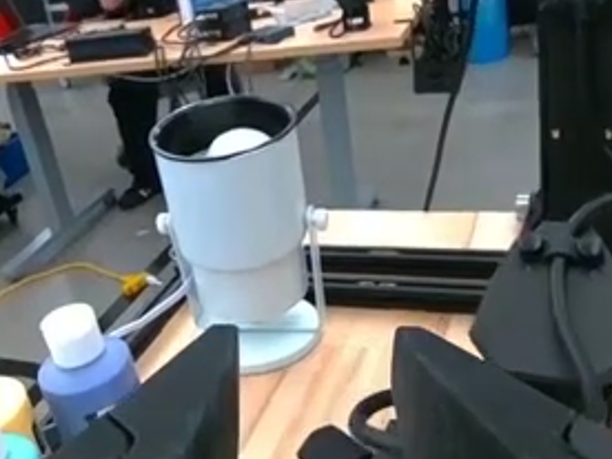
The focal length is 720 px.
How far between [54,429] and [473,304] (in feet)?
1.178

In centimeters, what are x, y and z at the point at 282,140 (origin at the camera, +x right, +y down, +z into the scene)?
(-1.7, -6.2, 50.2)

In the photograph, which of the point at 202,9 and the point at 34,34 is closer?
the point at 202,9

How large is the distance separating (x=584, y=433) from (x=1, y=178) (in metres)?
3.369

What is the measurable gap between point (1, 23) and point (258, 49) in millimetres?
1161

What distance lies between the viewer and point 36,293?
8.310 feet

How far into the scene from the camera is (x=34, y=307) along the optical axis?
2453 mm

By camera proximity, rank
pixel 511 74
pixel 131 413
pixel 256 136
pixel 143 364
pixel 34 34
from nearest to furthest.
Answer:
pixel 131 413 < pixel 256 136 < pixel 143 364 < pixel 34 34 < pixel 511 74

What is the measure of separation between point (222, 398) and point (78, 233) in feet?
9.768

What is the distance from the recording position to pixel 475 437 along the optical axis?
76 mm

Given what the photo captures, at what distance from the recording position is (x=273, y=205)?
51.2 centimetres

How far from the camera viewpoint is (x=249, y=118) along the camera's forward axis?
0.541m

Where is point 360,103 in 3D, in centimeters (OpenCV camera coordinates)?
(27.3, -65.3, 375.5)

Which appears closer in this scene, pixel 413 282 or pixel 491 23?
pixel 413 282

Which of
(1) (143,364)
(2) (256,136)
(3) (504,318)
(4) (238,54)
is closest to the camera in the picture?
(3) (504,318)

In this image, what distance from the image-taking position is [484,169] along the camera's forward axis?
291.0cm

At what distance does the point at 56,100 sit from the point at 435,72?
337.8 cm

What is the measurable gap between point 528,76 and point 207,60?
2.406 meters

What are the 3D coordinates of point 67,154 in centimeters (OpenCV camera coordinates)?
(-128.2, -40.4, 377.1)

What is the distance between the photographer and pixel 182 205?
512 mm

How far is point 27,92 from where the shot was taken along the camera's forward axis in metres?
2.623

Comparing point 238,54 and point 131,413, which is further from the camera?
point 238,54

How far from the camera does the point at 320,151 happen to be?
9.934ft
